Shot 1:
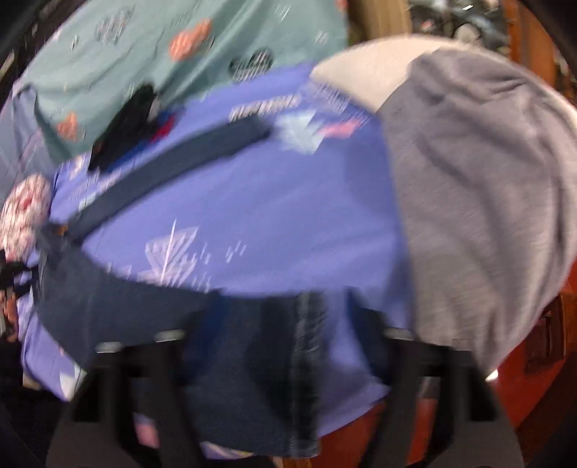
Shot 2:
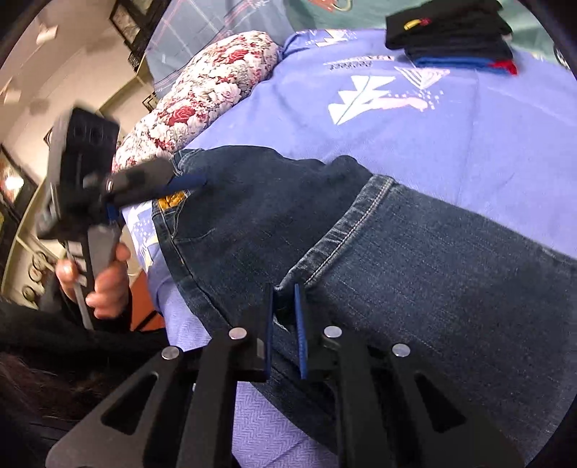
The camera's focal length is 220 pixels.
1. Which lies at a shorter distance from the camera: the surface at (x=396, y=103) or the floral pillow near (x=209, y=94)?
the surface at (x=396, y=103)
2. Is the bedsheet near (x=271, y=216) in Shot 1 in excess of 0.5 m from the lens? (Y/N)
N
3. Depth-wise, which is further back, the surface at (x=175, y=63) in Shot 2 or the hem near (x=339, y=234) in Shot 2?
the surface at (x=175, y=63) in Shot 2
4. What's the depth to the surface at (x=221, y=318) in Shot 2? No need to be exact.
approx. 0.14 m
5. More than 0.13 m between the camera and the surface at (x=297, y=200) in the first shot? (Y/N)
Y
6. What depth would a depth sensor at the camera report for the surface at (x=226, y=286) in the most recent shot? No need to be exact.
approx. 0.15 m
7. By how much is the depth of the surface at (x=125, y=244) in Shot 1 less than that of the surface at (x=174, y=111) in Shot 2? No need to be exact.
0.21 m
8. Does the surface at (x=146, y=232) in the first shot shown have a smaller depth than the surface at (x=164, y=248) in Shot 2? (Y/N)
N
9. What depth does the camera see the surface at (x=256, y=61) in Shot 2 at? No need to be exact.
approx. 0.54 m
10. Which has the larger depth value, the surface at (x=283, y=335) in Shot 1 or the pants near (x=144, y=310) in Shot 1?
the pants near (x=144, y=310) in Shot 1
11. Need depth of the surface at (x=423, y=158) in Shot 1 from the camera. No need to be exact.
approx. 0.21 m
